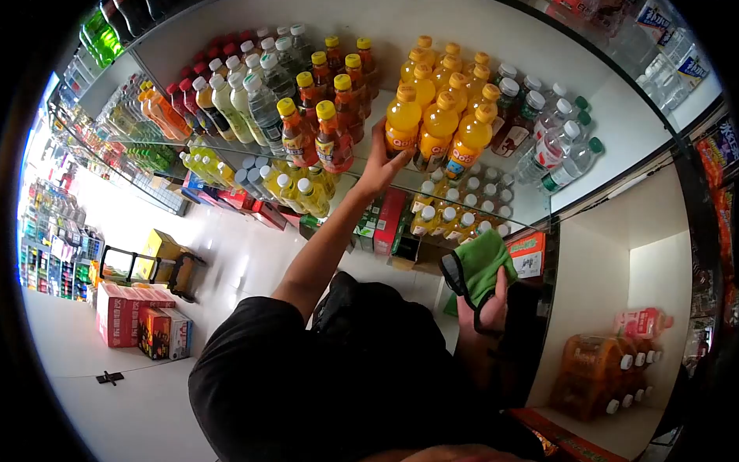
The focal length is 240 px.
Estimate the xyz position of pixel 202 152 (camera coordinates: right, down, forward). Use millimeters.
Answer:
(-762, -349, 852)

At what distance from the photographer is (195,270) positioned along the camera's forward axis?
5.541 ft

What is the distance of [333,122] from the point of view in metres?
0.39

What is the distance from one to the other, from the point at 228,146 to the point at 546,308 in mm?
988

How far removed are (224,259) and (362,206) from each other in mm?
1805

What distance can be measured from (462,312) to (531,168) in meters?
0.35

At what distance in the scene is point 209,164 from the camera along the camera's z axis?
829 millimetres

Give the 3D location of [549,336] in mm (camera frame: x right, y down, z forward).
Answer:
(403, 243, 391)

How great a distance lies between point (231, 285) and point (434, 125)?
1.81 meters

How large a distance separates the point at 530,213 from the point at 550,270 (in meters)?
0.20

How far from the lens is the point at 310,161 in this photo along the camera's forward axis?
51.2 centimetres

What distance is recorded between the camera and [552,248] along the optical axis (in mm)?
487

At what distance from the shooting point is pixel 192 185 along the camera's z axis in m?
1.16

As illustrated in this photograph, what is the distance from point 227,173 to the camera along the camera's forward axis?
86.3 cm

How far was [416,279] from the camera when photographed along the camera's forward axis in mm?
1616

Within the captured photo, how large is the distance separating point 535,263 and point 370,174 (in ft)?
1.71

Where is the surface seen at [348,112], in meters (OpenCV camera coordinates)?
(-0.045, -0.239, 0.441)

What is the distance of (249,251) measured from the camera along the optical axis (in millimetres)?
1687
